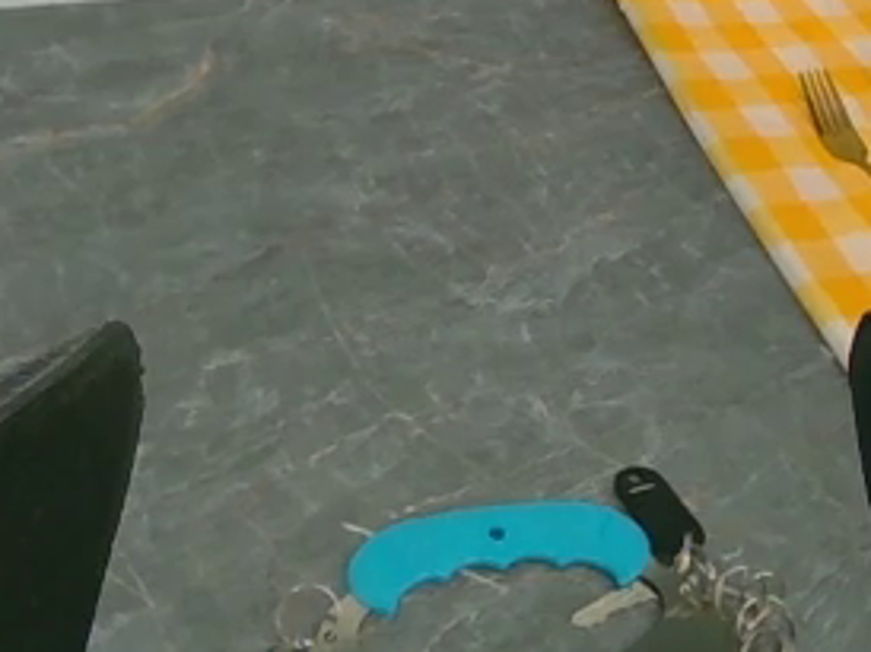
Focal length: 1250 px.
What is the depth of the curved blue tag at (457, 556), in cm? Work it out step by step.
Physical size: about 11.6 cm
Edges: (346, 570), (643, 534)
Size in the image = sqrt((643 - 346)^2 + (570 - 534)^2) = 299 px
Depth = focal length * physical size / size in the image = 1250 * 11.6 / 299 = 48.5 cm
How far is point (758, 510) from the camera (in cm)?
50.7
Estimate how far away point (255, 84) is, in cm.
67.3
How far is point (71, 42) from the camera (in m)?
0.679
